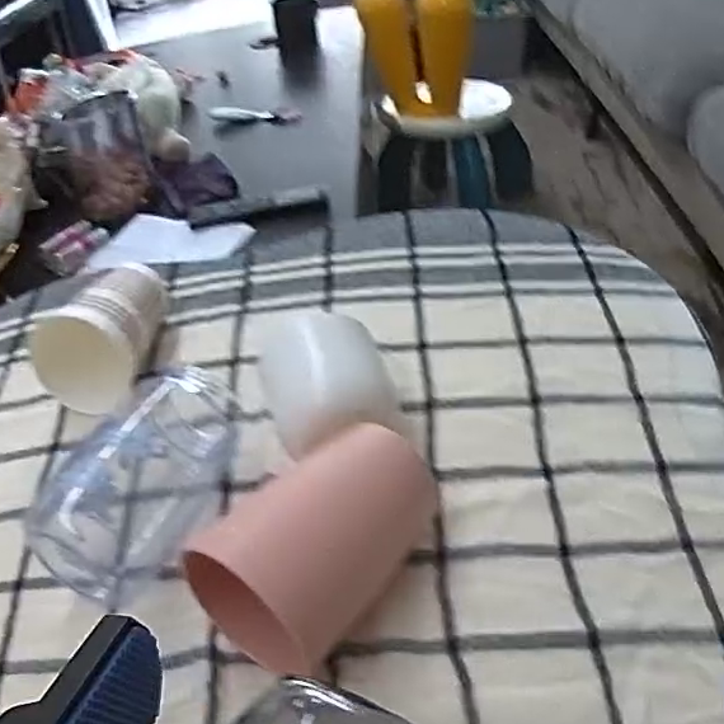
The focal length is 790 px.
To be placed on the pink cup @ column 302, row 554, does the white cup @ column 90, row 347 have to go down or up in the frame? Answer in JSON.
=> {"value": "down"}
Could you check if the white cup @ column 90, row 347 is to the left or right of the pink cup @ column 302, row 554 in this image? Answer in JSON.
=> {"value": "left"}
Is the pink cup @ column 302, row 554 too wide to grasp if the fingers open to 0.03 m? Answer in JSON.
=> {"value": true}
